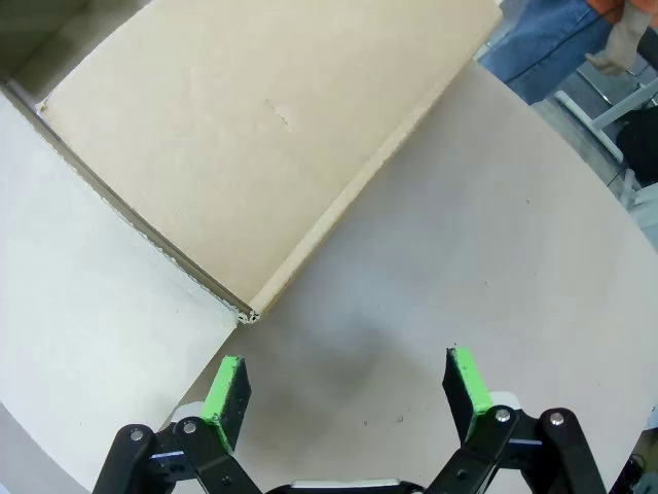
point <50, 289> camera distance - 14.2 centimeters
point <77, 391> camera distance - 13.9 centimeters
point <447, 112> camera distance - 28.9 centimeters
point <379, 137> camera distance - 15.8 centimeters
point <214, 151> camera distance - 13.3 centimeters
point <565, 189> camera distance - 29.7 centimeters
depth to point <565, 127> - 126.5 centimeters
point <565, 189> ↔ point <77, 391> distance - 39.4 centimeters
